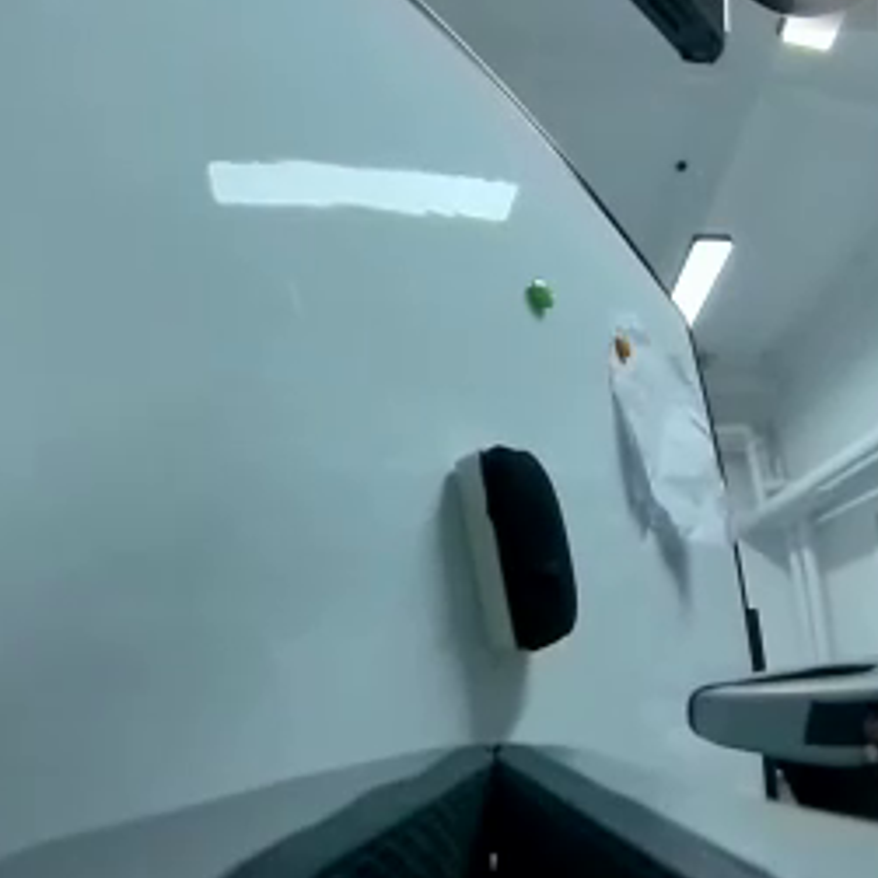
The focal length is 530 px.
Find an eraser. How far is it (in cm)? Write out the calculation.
Pixel: (519, 550)
Edges: (494, 446), (542, 650)
Apparent size = √((542 − 494)² + (650 − 446)²) = 210 px
Actual size ≈ 11.5 cm
Distance from the camera = focal length × actual size / apparent size = 530 × 11.5 / 210 = 29.0 cm
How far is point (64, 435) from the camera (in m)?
0.153
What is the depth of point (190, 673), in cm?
16.8
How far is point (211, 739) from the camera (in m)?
0.166
